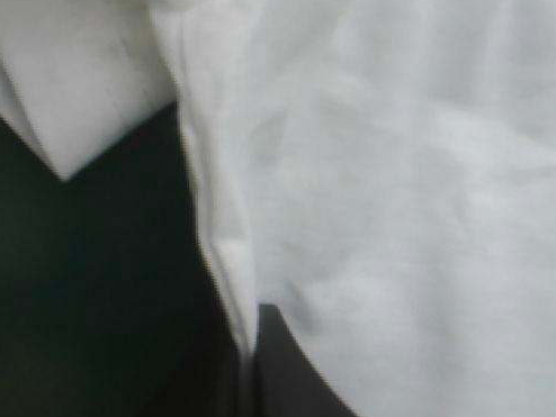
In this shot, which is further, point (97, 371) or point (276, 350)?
point (97, 371)

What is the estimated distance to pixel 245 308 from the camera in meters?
0.114

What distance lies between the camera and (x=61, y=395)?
123mm

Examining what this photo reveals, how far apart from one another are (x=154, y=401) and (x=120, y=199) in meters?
0.054

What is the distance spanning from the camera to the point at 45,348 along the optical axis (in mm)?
122

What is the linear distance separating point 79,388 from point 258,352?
0.054 meters

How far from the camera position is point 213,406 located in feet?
0.258

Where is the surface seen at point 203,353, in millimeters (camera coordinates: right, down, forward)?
(-13, 24, 94)

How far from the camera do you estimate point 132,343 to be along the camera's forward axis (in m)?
0.126

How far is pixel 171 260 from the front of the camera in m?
0.125

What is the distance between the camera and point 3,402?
0.399ft

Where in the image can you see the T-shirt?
(428,181)

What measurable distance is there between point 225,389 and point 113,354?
2.03 inches

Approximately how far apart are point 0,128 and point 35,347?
0.049 meters

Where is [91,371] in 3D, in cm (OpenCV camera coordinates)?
(-4.2, 3.7, 12.5)

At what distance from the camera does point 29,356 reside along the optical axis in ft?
0.398
